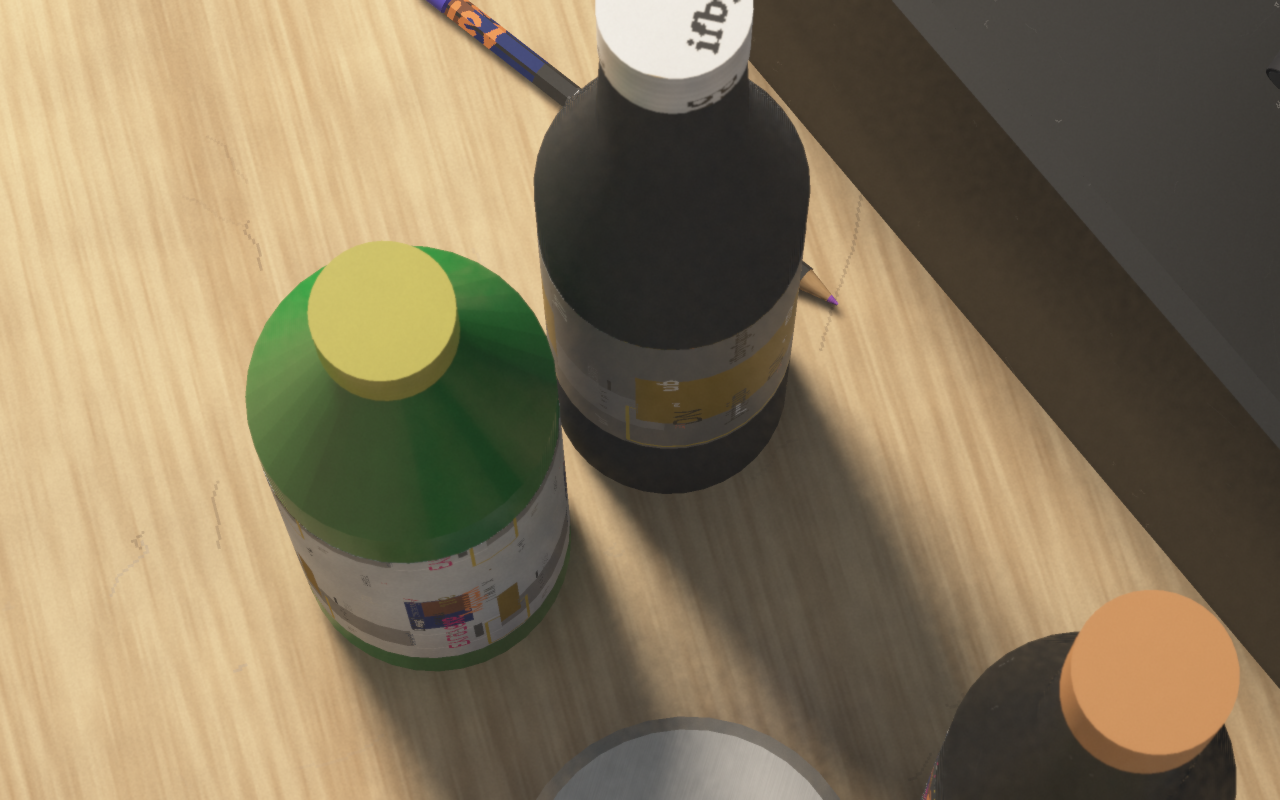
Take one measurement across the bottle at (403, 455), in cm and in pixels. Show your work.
Real size ~ 6.6 cm
Edges: (264, 471), (562, 439)
Size in the image = sqrt((562 - 264)**2 + (471 - 439)**2) = 300 px
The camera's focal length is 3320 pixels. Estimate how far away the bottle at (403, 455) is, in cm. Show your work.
Distance = focal length * real size / size in the image = 3320 * 6.6 / 300 = 73.0 cm
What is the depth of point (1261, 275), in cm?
85.4
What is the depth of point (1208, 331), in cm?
72.6
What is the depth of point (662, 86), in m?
0.629
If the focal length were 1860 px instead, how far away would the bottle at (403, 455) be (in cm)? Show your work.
Distance = focal length * real size / size in the image = 1860 * 6.6 / 300 = 40.9 cm
